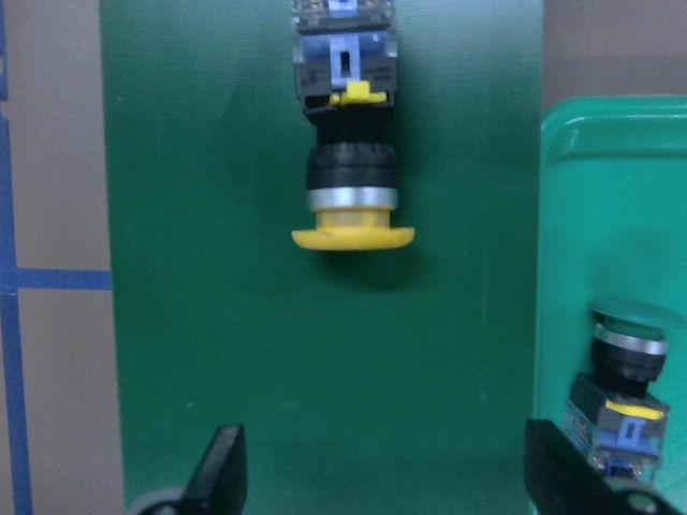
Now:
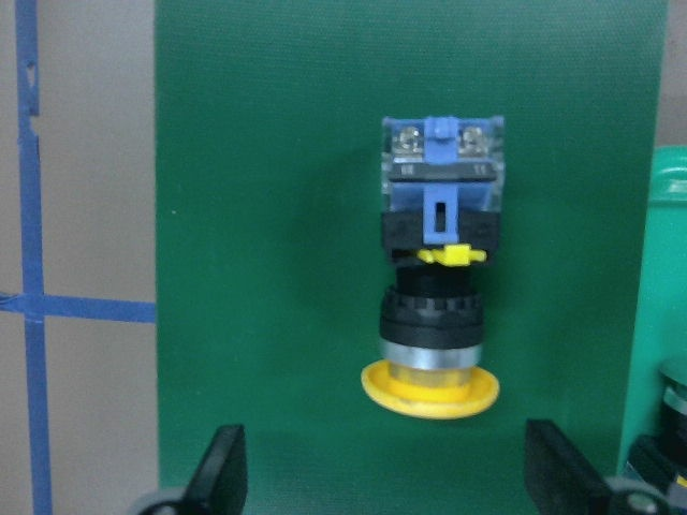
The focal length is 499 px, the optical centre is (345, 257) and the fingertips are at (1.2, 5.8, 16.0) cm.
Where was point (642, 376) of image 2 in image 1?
[575, 318]
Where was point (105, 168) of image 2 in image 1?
[70, 146]
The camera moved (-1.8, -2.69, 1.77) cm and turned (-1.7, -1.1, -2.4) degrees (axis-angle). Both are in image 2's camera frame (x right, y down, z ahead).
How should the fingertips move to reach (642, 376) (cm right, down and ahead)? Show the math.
Same point in image 1: (575, 318)
Lens distortion: small
Corrected for the turn = (575, 318) rotated by (1.7, 1.1, 2.4) degrees = (583, 313)
Shift in y = 313 - 376 = -63 px
Pixels from centre = 313 - 257 = 56 px
Depth = (focal length * move down - pixels from centre * move ahead) / shift = (499 * (-2.69) - 56 * 1.77) / (-63) = (-1342.31 - 99.12) / (-63) = -1441.43 / (-63) = 22.9 cm
Right of the camera = (x - centre x) * depth / focal length = (642 - 345) * 22.9 / 499 = 13.6 cm
Down from the camera = (y - centre y) * depth / focal length = (376 - 257) * 22.9 / 499 = 5.5 cm
Offset = (right, down, depth) - fingertips = (13.6, 5.5, 22.9) - (1.2, 5.8, 16.0) = (12.4, -0.3, 6.9) cm
Is that point where the fingertips would close? no
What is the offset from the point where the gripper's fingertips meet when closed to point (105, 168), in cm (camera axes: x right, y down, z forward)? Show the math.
Same point in image 1: (70, 146)
Lens distortion: small
Corrected for the turn = (70, 146) rotated by (1.7, 1.1, 2.4) degrees = (86, 120)
Shift in y = 120 - 168 = -48 px
Pixels from centre = 120 - 257 = -137 px
Depth = (focal length * move down - pixels from centre * move ahead) / shift = (499 * (-2.69) - (-137) * 1.77) / (-48) = (-1342.31 - (-242.49)) / (-48) = -1099.82 / (-48) = 22.9 cm
Right of the camera = (x - centre x) * depth / focal length = (105 - 345) * 22.9 / 499 = -11.0 cm
Down from the camera = (y - centre y) * depth / focal length = (168 - 257) * 22.9 / 499 = -4.1 cm
Offset = (right, down, depth) - fingertips = (-11.0, -4.1, 22.9) - (1.2, 5.8, 16.0) = (-12.2, -9.9, 6.9) cm
Is that point where the fingertips would close? no
